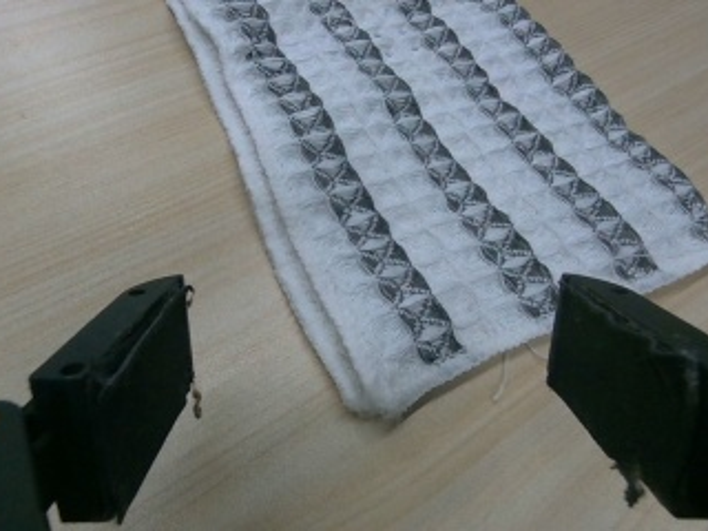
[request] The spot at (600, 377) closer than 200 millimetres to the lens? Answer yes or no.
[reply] Yes.
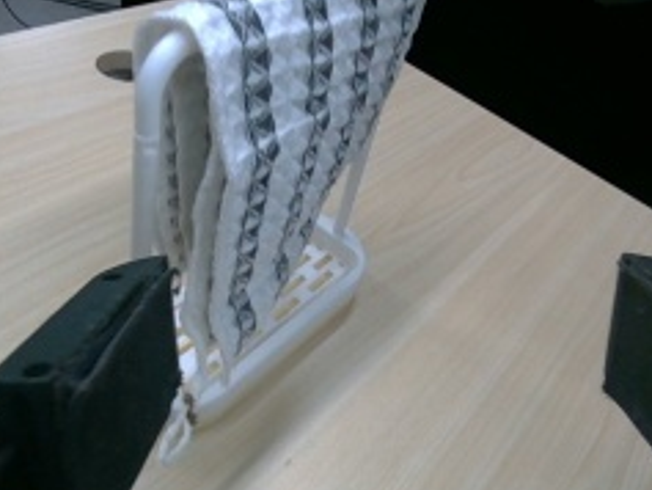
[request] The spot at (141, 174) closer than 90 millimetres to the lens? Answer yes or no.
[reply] No.
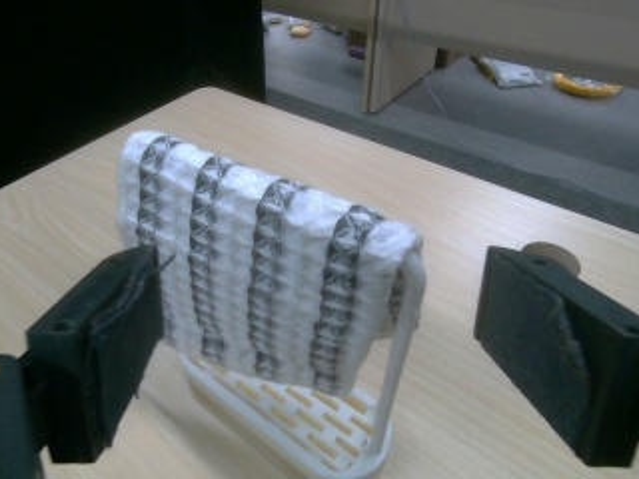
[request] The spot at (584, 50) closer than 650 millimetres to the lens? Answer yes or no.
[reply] No.
